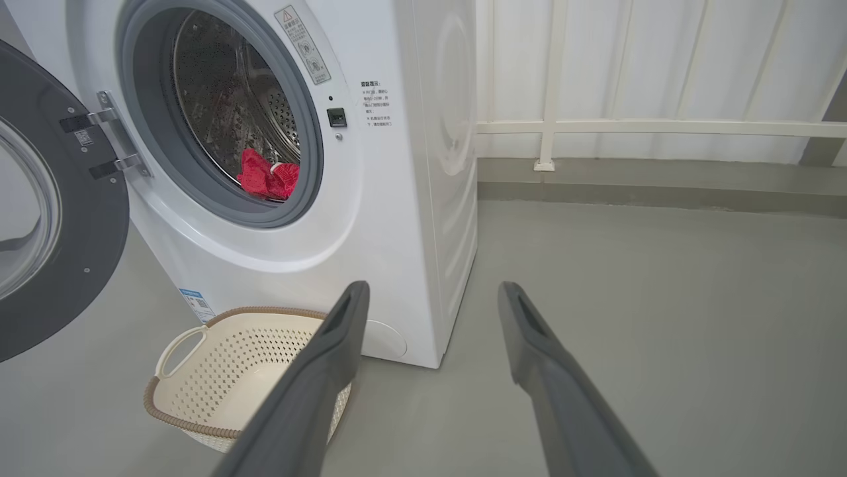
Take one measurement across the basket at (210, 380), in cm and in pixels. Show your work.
Actual span ~ 22.9 cm
Edges: (176, 427), (265, 306)
Span in the image = sqrt((265 - 176)**2 + (427 - 306)**2) = 150 px
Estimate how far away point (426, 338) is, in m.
0.527
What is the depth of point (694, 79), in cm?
88.4
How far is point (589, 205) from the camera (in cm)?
102.4
